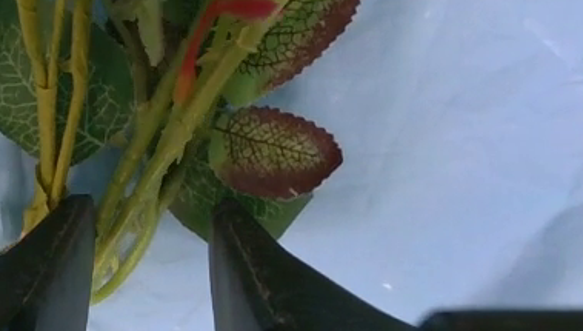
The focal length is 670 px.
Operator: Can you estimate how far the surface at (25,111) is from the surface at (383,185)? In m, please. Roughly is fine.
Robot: 0.08
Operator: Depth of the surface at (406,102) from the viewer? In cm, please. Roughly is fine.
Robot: 14
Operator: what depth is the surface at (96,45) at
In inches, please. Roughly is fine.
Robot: 5
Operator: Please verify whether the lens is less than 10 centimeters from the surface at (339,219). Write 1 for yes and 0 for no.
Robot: 0
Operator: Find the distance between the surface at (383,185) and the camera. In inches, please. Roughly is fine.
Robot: 6
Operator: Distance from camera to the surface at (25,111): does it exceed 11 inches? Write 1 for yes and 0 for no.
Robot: 0
